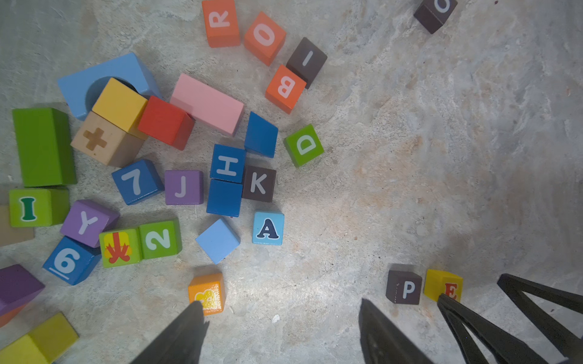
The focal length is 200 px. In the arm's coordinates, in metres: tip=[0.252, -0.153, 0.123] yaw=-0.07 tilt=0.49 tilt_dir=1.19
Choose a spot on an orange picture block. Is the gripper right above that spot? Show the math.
Orange picture block: pixel (207, 295)
Going straight down, the gripper lands at: (266, 244)
Gap right in the picture ~ -0.054 m
Gap up in the picture ~ -0.037 m
Picture right, in the arm's axes = (cos(yaw), sin(yaw)) = (cos(-0.07), sin(-0.07)) = (0.998, -0.070)
Picture up, in the arm's axes = (-sin(yaw), cos(yaw)) = (0.070, 0.998)
Move = gap right * picture right + gap up * picture up = -0.054 * (0.998, -0.070) + (-0.037) * (0.070, 0.998) = (-0.056, -0.033) m
Goal = tip + move = (0.252, -0.153) + (-0.056, -0.033) = (0.196, -0.186) m
Distance to move = sqrt((-0.056)**2 + (-0.033)**2) = 0.065 m
Lined up (within 0.02 m)? 0.065 >= 0.02, so no
